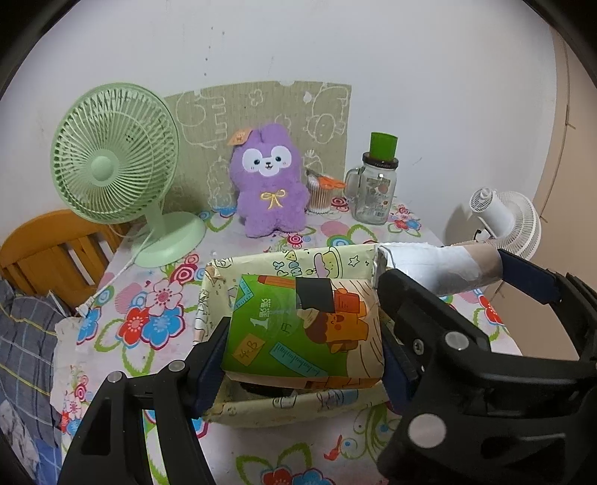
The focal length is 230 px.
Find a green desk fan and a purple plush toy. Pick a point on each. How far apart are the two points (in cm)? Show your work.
Green desk fan: at (115, 164), depth: about 19.9 cm
Purple plush toy: at (269, 183), depth: about 38.3 cm
Offset across the image: about 17.9 cm
Depth offset = 38.3 - 19.9 = 18.4 cm
Total distance = sqrt(offset across the image^2 + depth offset^2) = sqrt(17.9^2 + 18.4^2) = 25.7 cm
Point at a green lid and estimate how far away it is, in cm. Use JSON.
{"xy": [384, 147], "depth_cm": 36.3}
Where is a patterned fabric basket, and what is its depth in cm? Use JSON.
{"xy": [287, 408], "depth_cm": 12.4}
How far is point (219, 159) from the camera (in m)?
0.44
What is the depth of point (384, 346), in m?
0.09
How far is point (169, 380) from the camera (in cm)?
6.2
